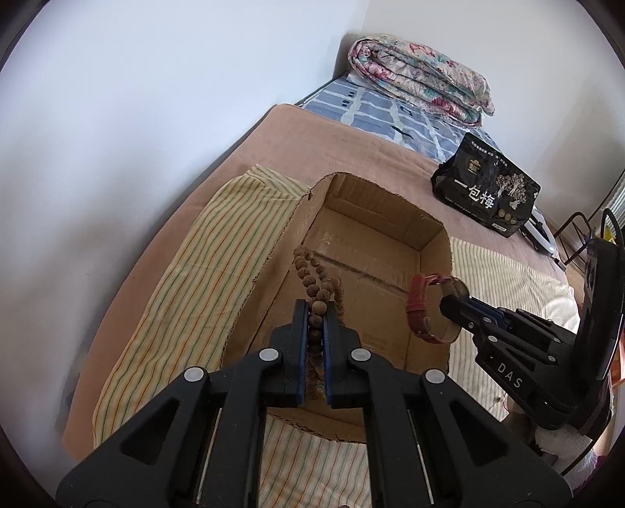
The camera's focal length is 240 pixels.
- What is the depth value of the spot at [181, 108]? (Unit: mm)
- 228 millimetres
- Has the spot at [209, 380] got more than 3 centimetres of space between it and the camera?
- yes
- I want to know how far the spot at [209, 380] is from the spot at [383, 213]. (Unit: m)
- 0.285 metres
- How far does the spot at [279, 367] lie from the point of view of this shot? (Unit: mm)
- 70 millimetres
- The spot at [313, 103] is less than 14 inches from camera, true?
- no
